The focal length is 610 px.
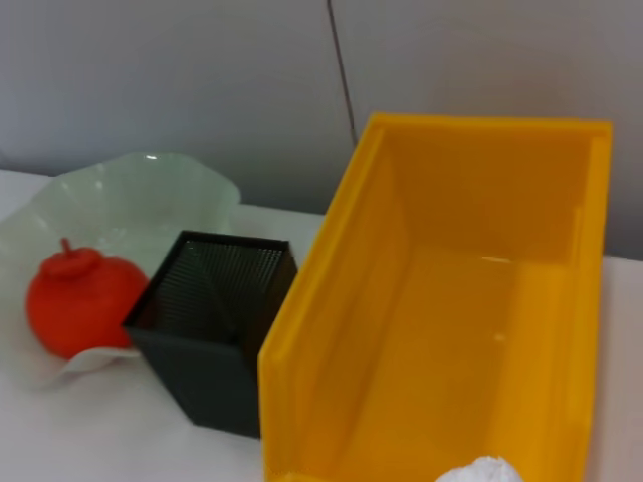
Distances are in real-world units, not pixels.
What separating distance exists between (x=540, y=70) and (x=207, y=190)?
259 mm

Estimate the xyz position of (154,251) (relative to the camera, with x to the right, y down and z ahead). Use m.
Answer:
(-0.146, 0.008, 0.511)

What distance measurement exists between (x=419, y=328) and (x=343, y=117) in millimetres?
185

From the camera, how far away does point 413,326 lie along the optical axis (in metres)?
0.411

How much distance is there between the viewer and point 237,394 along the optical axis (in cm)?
33.6

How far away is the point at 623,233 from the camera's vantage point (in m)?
0.496

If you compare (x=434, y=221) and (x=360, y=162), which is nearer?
(x=360, y=162)

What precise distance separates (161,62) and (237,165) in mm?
113

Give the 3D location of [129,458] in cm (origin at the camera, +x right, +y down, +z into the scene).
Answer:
(-12.6, 13.7, 38.9)

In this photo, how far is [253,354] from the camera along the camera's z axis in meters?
0.312

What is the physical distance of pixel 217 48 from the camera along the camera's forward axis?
0.470 metres

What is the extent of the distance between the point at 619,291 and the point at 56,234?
431 mm

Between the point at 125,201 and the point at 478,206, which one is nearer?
the point at 478,206

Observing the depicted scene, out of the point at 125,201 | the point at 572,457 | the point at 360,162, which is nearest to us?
the point at 572,457

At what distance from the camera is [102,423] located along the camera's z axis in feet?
1.349

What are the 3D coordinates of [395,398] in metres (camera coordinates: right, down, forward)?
(0.042, 0.097, 0.379)

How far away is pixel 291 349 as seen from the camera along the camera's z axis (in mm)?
284

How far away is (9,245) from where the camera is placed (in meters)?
0.488

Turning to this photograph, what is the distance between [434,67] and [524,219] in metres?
0.126

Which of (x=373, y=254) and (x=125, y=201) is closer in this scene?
(x=373, y=254)

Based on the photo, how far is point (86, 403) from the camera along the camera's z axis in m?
0.425

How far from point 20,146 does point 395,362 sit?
0.460m

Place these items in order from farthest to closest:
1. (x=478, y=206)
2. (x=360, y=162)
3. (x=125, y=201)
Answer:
(x=125, y=201), (x=478, y=206), (x=360, y=162)
